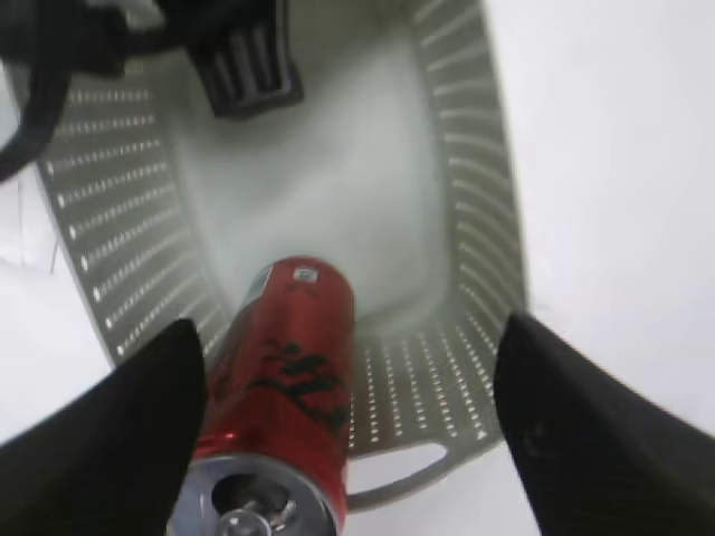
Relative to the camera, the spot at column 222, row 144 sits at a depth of 32cm.
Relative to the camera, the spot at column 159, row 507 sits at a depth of 9cm.
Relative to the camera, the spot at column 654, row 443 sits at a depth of 7cm.
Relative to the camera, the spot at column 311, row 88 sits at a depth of 32cm.
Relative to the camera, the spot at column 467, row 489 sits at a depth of 35cm.
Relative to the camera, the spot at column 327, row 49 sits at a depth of 31cm.
